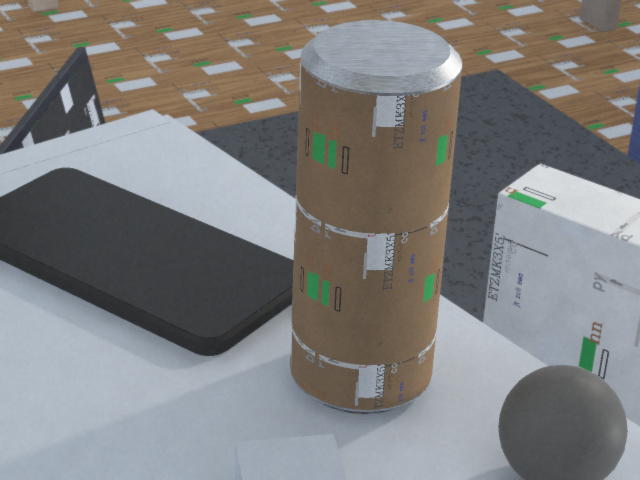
Input: Distance from the phone at (x=143, y=260) to the ball at (x=562, y=425)? Reply in plain English.
Output: Roughly 20.2 centimetres in a straight line.
Input: Find the depth of the surface at (x=353, y=373). Reply in plain English.
Output: That's 50.8 centimetres.
Input: Give an estimate of the distance between the surface at (x=32, y=466) and the can at (x=371, y=211). Reply in plain English.
Output: My estimate is 14.5 centimetres.
Input: Give me the difference in range between the surface at (x=21, y=138) and the can at (x=371, y=211), the first being farther. Reply in plain English.
Output: Estimated 64.8 centimetres.
Input: I want to know how far the ball at (x=562, y=425) is from the camera. Reply in plain English.
Output: It's roughly 46.4 centimetres from the lens.
